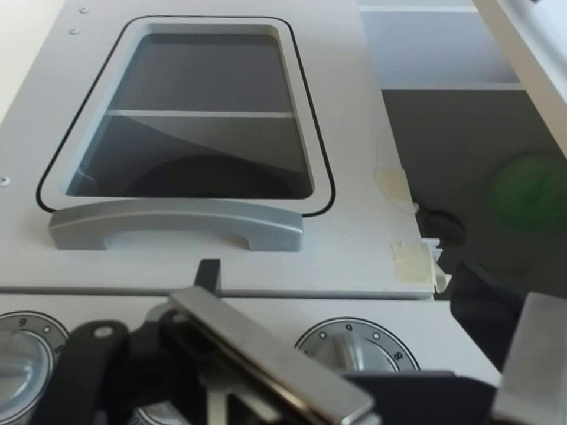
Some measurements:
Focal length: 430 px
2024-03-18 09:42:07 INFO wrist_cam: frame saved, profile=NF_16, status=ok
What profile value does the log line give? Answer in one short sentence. The profile is NF_16.
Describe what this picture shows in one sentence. A robot gripper is in front of a white toy-like oven with a windowed door, a grey handle and silver knobs, with a dark area and a blurry green object to the right.
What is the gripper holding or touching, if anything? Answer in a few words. Nothing that can be seen
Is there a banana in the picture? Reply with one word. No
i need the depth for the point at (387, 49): about 417 mm
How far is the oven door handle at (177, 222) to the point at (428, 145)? about 255 mm
